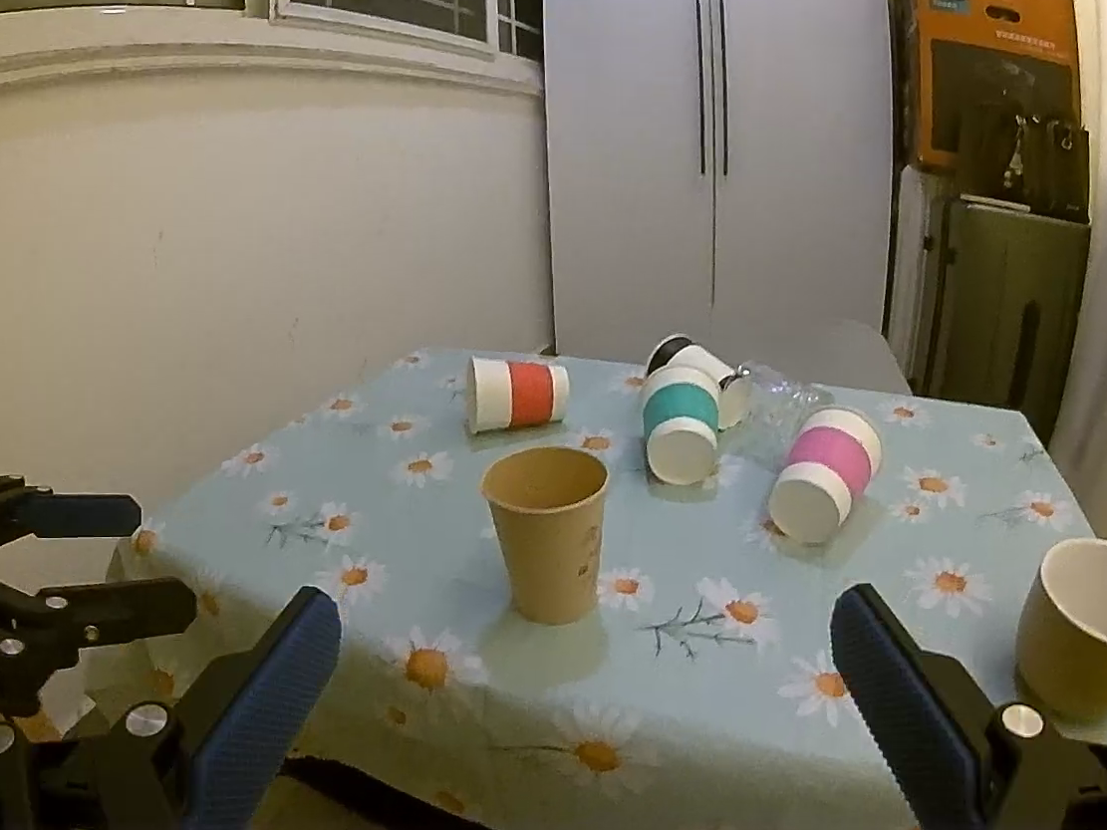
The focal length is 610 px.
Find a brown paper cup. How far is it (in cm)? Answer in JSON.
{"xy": [563, 566], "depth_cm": 32.0}
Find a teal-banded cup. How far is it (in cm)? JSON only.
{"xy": [679, 396], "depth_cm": 49.3}
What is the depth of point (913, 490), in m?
0.452
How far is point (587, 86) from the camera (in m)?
1.574
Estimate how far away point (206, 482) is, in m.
0.501
